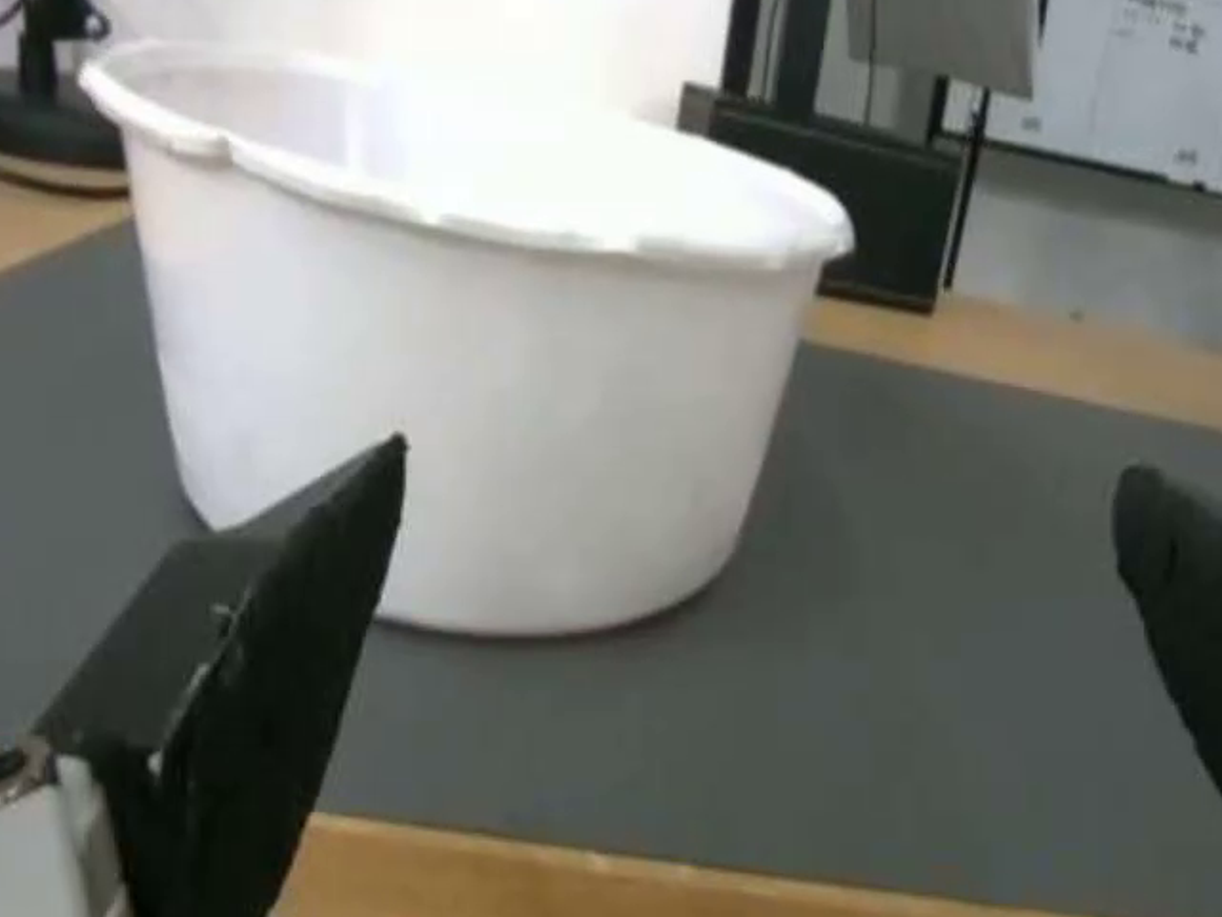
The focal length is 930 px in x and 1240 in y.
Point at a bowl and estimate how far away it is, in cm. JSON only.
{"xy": [477, 332], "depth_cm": 22.2}
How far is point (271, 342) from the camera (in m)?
0.230
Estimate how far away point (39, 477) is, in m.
0.287
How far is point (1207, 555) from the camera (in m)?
0.106
